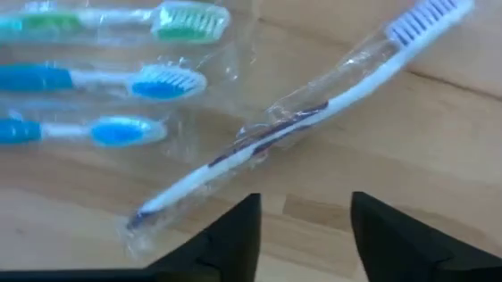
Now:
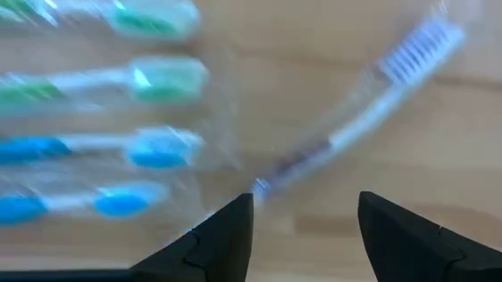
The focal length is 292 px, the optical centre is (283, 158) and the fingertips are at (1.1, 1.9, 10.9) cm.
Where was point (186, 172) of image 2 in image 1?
[186, 112]
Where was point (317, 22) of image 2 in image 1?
out of view
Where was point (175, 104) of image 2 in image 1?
[192, 48]
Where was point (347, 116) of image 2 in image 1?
[349, 77]
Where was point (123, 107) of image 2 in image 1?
[142, 45]
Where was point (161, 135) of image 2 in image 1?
[171, 69]
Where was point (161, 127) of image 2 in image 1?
[172, 65]
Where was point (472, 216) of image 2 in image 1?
[458, 226]
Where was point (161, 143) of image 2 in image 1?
[169, 75]
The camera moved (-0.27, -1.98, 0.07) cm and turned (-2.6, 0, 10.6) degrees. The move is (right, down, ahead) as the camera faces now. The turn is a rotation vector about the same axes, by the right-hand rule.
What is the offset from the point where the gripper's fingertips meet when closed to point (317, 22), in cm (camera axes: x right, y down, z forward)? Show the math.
Same point in image 1: out of view, so can't triangulate
Estimated depth ≈ 11.9 cm
Right of the camera = (x − centre x) × depth / focal length = (317 − 283) × 11.9 / 292 = 1.4 cm
Down from the camera = (y − centre y) × depth / focal length = (22 − 158) × 11.9 / 292 = -5.5 cm
Offset = (right, down, depth) − fingertips = (1.4, -5.5, 11.9) − (1.1, 1.9, 10.9) = (0.3, -7.4, 1.0) cm
Between the fingers? no
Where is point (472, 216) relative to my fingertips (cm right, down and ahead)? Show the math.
Same point in image 1: (458, 226)
Lens distortion: small
Corrected for the turn = (458, 226) rotated by (2.6, 0, -10.6) degrees = (465, 179)
Parallax in y = 179 − 216 = -37 px
Pixels from centre = 179 − 158 = 21 px
Depth = (focal length × move down − pixels from centre × move ahead) / parallax = (292 × (-1.98) − 21 × 0.07) / (-37) = (-578.16 − 1.47) / (-37) = -579.63 / (-37) = 15.7 cm
Right of the camera ≈ 10.4 cm
Down from the camera ≈ 3.2 cm
Offset = (right, down, depth) − fingertips = (10.4, 3.2, 15.7) − (1.1, 1.9, 10.9) = (9.3, 1.3, 4.8) cm
Between the fingers? no
